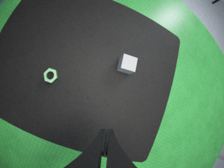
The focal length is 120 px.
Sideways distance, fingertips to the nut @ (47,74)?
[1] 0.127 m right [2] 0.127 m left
[2] 0.127 m left
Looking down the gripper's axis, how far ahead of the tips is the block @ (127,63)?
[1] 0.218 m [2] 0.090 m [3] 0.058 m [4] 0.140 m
[4] 0.140 m
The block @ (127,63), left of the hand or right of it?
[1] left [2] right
[2] right
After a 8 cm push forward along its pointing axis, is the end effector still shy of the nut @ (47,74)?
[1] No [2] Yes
[2] Yes
